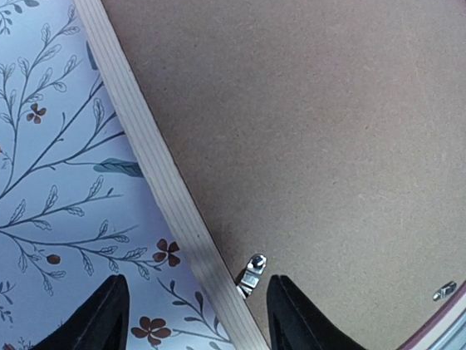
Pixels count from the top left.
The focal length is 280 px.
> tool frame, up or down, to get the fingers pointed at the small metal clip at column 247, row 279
In the tool frame, the vertical direction toward the small metal clip at column 247, row 279 is down.
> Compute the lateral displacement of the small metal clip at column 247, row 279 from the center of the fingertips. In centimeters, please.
For the small metal clip at column 247, row 279: 2.4 cm to the right.
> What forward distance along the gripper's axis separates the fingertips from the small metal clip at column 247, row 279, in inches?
0.9 in more.
